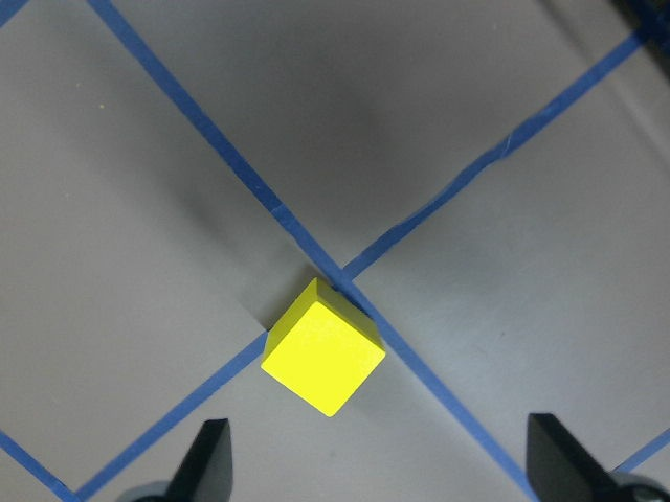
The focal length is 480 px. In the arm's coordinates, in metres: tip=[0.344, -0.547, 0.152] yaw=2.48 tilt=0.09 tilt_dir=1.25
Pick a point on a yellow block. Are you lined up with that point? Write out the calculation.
Yellow block: at (325, 347)
Where the gripper would land: (354, 317)
Offset right in the image ≈ -0.017 m
Offset up in the image ≈ -0.013 m
Image right, in the arm's axes = (cos(yaw), sin(yaw)) = (cos(2.48), sin(2.48)) = (-0.789, 0.614)
Image up, in the arm's axes = (-sin(yaw), cos(yaw)) = (-0.614, -0.789)
Move = offset right · image right + offset up · image up = -0.017 · (-0.789, 0.614) + (-0.013) · (-0.614, -0.789) = (0.021, 0.000) m
New position = tip + move = (0.344, -0.547) + (0.021, 0.000) = (0.365, -0.547) m
Length of the move = √(0.021² + 0.000²) = 0.021 m
Lined up (within 0.02 m)? 0.021 ≥ 0.02, so no
